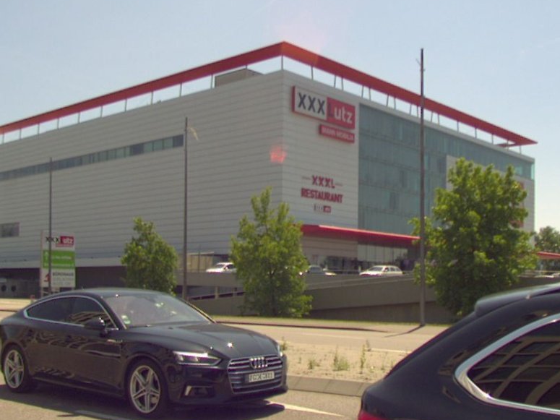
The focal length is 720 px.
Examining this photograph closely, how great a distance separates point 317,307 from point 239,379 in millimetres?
36964

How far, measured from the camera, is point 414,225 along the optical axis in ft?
120

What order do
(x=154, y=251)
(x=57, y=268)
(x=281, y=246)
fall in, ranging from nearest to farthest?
1. (x=281, y=246)
2. (x=154, y=251)
3. (x=57, y=268)

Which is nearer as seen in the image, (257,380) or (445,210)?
(257,380)

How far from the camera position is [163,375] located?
7.45 meters

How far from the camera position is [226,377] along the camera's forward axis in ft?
24.4

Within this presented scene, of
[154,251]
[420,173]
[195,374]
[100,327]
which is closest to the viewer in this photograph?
[195,374]

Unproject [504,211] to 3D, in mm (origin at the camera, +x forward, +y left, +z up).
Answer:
(34064, -10389, -121)

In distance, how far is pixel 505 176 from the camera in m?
34.3

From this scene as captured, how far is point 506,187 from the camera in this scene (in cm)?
3439

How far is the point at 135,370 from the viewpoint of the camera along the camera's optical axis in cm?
765

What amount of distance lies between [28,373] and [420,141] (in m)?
24.5

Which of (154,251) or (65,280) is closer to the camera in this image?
(154,251)

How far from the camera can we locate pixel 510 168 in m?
34.4

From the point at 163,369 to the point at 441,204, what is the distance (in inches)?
1137

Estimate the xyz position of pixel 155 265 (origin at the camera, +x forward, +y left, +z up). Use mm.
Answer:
(49999, 8715, -3770)

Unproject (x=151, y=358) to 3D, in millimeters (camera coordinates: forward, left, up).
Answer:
(7566, 1377, -1550)

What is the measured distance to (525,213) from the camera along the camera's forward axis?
33.5 meters

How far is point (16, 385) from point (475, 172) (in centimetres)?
2879

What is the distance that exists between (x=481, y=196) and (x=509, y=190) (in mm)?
1967

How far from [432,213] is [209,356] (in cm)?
2923

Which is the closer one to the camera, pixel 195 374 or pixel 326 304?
pixel 195 374

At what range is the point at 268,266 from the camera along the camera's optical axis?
1663 inches
